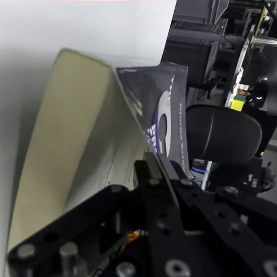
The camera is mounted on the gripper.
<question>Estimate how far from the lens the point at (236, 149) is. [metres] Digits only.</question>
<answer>1.98</answer>
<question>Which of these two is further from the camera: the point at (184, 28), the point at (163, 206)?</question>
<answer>point at (184, 28)</answer>
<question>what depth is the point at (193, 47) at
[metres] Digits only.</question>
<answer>2.52</answer>
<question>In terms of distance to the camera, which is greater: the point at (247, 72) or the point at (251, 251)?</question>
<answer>point at (247, 72)</answer>
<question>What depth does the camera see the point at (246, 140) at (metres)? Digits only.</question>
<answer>1.95</answer>
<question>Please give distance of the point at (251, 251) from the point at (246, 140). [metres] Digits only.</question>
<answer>2.00</answer>
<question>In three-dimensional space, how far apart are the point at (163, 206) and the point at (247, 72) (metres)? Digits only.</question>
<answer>2.53</answer>
